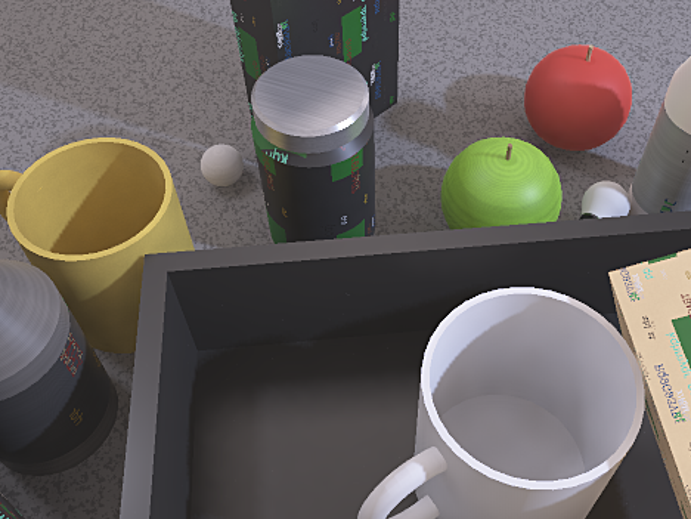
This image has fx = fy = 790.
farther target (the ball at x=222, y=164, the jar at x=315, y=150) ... The ball.
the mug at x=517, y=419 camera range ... 38.3 centimeters.
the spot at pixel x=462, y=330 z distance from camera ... 32.7 centimeters.
